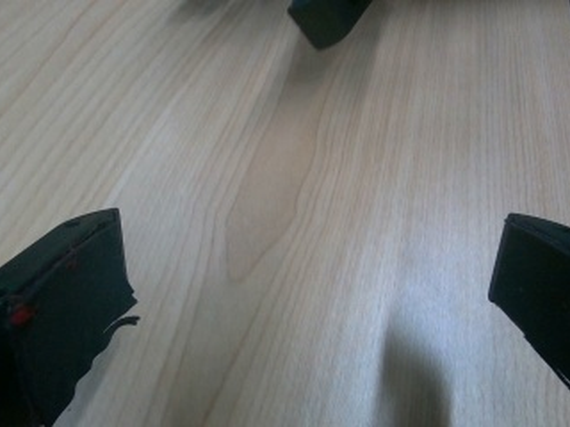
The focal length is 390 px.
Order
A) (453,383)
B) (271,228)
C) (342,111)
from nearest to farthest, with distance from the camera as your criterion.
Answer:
1. (453,383)
2. (271,228)
3. (342,111)

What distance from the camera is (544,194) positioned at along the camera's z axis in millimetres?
149

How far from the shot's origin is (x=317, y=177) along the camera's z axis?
0.15 m

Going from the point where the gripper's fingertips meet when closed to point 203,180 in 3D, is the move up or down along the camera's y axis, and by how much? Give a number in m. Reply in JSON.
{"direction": "up", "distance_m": 0.020}

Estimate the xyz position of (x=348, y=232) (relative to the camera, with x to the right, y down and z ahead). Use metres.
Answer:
(0.022, 0.006, 0.136)

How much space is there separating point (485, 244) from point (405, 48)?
11.2cm

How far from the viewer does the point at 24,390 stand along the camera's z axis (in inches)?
2.01

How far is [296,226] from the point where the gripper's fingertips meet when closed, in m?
0.02

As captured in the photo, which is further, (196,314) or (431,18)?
(431,18)

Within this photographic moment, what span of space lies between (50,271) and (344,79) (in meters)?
0.15

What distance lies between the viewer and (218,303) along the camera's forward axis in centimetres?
11.9

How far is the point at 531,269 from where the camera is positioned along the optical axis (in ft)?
0.27

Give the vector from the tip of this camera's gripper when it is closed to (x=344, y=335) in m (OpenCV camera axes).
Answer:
(0.012, 0.029, 0.002)

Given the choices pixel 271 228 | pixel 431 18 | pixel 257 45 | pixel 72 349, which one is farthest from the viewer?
pixel 431 18

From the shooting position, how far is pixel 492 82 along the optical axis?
18.4 cm

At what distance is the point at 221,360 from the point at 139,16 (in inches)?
7.19

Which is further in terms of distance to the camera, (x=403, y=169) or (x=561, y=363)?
(x=403, y=169)

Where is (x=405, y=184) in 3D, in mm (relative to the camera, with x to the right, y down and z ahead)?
(46, -11, 149)

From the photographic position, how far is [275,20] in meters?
0.20

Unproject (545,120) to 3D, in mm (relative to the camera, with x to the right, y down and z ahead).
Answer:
(114, -41, 171)

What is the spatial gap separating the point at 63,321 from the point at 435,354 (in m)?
0.10

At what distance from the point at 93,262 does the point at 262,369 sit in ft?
0.20

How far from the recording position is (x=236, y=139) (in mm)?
157

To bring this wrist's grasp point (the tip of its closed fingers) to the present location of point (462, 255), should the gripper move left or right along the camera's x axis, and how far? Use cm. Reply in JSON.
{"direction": "right", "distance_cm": 5.4}

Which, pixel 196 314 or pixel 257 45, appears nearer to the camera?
pixel 196 314

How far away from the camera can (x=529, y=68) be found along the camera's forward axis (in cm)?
19.2

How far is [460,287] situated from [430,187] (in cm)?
4.0
